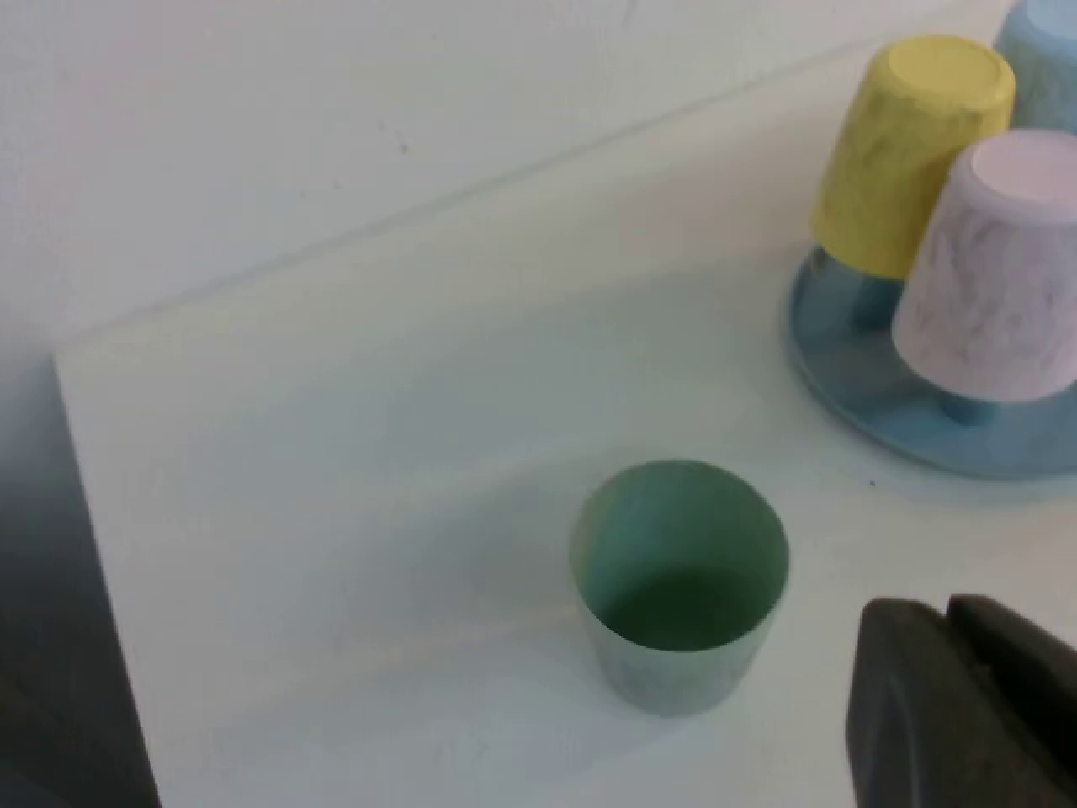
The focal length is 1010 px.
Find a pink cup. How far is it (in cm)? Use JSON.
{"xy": [985, 320], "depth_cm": 39.0}
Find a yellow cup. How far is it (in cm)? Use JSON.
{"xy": [936, 93], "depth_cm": 40.3}
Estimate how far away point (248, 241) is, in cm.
58.5
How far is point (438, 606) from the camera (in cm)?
45.2
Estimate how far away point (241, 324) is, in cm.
57.3
